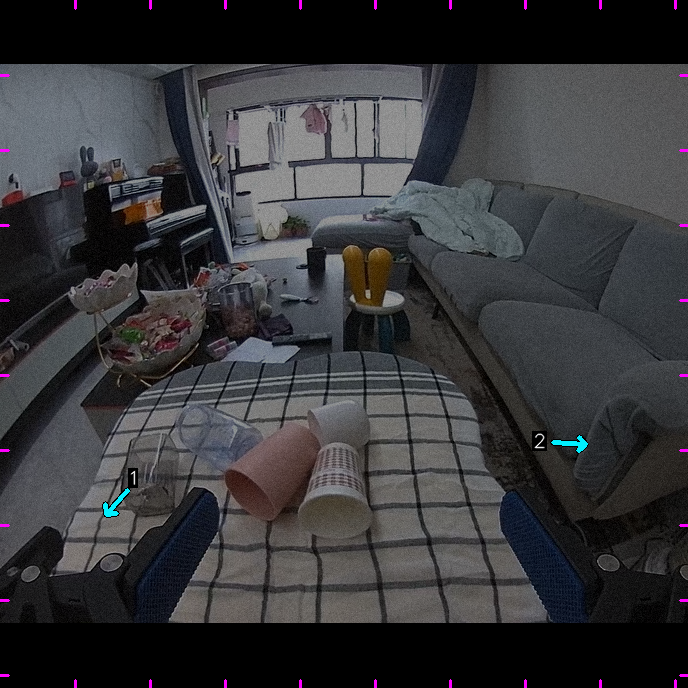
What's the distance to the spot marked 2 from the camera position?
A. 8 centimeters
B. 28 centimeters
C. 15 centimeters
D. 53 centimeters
D

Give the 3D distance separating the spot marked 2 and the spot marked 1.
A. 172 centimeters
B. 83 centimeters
B

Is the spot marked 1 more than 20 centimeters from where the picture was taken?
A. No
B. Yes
B

